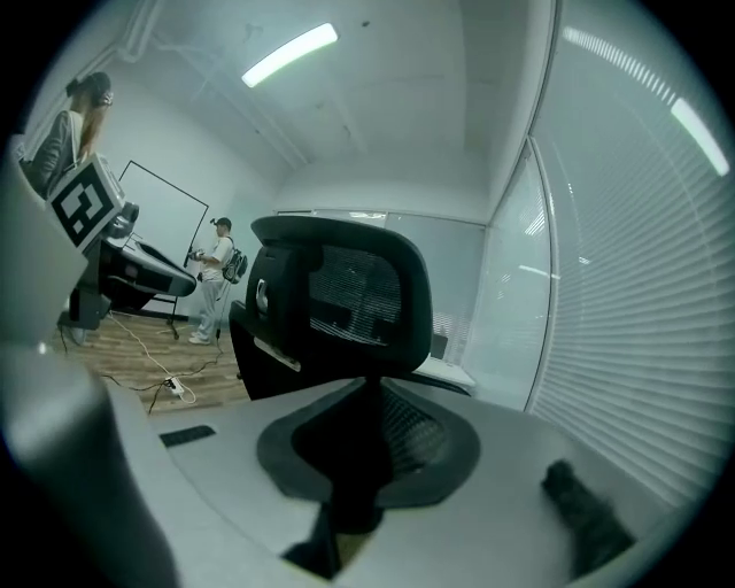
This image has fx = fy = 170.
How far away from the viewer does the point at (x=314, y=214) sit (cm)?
262.4 cm
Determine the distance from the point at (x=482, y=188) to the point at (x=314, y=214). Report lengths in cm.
254.6 cm
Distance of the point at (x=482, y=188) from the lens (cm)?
189.4 cm
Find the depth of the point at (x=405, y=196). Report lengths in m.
2.197 m
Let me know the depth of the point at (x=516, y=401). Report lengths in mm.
543 mm
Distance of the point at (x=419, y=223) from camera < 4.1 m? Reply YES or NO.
YES
